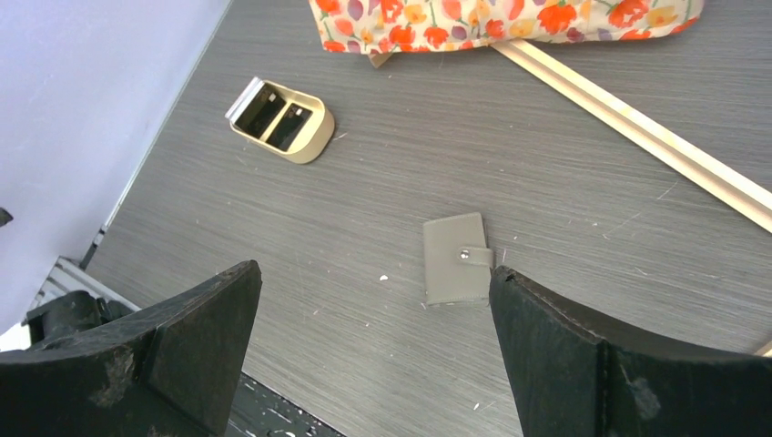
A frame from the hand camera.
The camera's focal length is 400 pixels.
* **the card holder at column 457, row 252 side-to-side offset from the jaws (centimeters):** 9.4 right
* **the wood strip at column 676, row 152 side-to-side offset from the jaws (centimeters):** 30.3 right
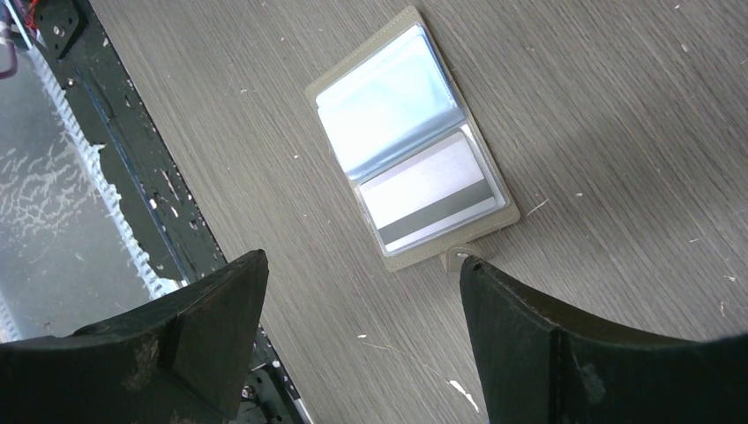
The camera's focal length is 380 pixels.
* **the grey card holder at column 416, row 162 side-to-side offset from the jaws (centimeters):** 3.6 right
